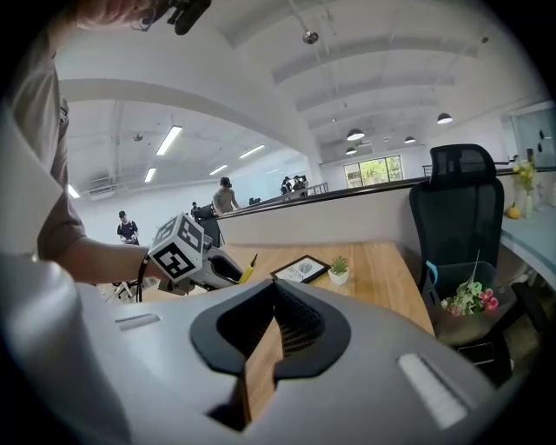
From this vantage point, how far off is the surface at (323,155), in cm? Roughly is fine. Its depth is about 582 centimeters.
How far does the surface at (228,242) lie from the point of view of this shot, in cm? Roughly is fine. It's 117 centimeters away.
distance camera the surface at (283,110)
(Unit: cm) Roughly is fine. Approximately 265 centimeters.
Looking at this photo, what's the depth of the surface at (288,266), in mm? Roughly 567 millimeters from the viewpoint.
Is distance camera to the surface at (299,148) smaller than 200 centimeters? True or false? false
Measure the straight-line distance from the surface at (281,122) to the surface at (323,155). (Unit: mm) Roughly 4152 millimeters in a straight line.
